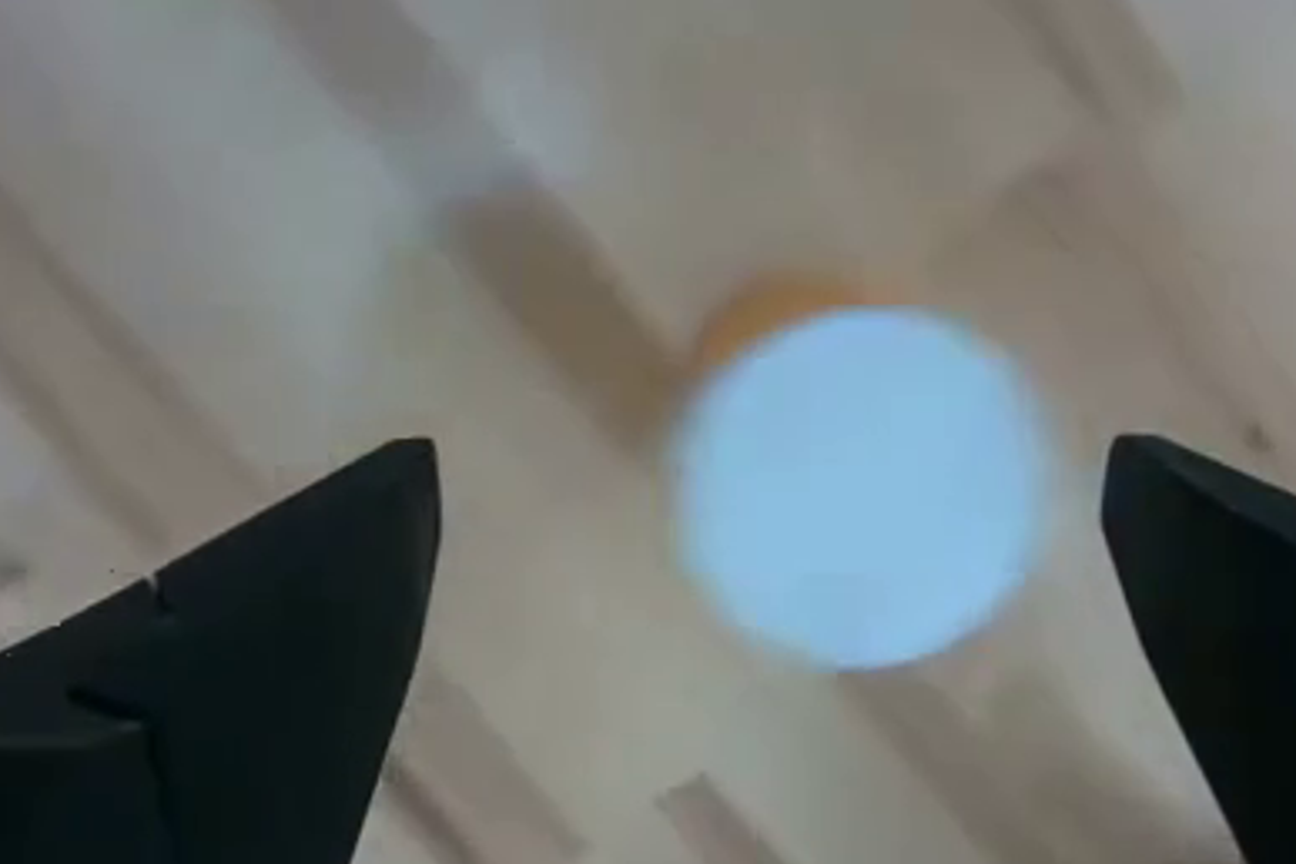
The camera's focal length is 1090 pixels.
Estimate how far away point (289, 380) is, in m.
0.194
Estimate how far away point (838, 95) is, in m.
0.190
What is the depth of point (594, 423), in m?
0.197
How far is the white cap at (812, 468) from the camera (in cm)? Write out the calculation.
True size: about 4.9 cm
Endpoints: (673, 429), (1047, 536)
Apparent size = sqrt((1047 - 673)^2 + (536 - 429)^2) = 389 px
Depth = focal length * true size / apparent size = 1090 * 4.9 / 389 = 13.7 cm
